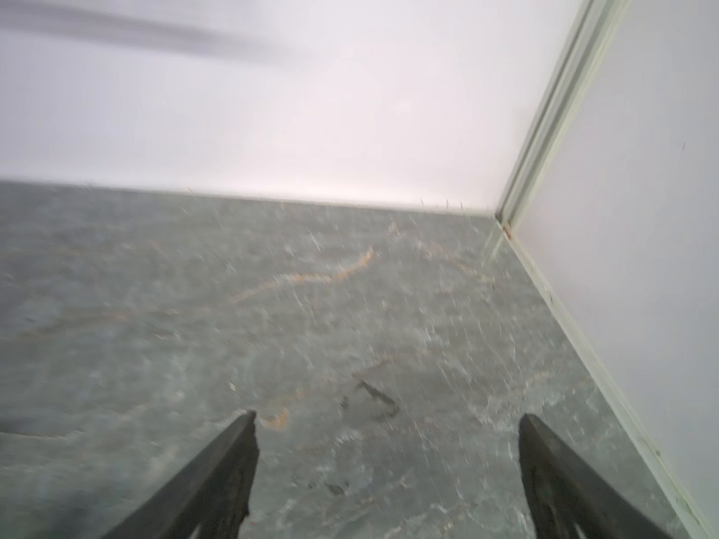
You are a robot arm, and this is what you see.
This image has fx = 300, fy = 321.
I need to know which is nearer the camera, pixel (665, 457) or pixel (234, 48). Reply in plain English. Answer: Pixel (665, 457).
Pixel (501, 243): more than 0.86 metres from the lens or not? Write 1 for yes and 0 for no. Answer: 0
what is distance of pixel (539, 84) to the camera
Measure in metres. Reply in plain English. Answer: Pixel (539, 84) sits about 0.413 metres away.
Report the depth value at pixel (518, 307). Measure in metres. Reply in plain English. Answer: It's roughly 0.351 metres from the lens.
What is the distance between the camera and pixel (359, 362) in metres? Reply in plain English. Answer: Looks like 0.286 metres.
What distance is pixel (196, 424) from the camera at in metres? Reply in plain English. Answer: That's 0.241 metres.
